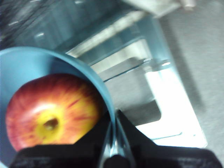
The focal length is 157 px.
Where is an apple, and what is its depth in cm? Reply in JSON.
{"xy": [52, 117], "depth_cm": 11.3}
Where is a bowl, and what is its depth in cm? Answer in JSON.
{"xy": [99, 87], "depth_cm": 9.9}
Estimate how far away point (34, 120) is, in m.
0.113
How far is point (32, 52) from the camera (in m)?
0.120
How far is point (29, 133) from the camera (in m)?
0.112
